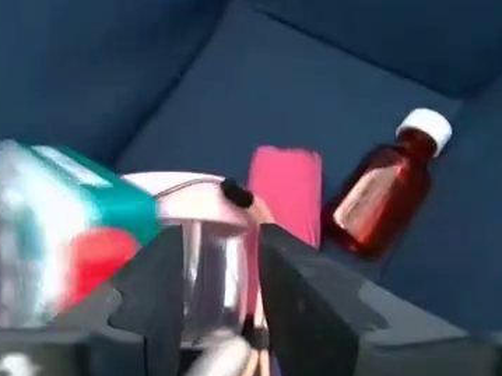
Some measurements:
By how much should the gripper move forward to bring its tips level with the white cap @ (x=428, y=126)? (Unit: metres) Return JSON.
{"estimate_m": 0.181}
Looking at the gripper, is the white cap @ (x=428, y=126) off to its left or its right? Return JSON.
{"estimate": "right"}
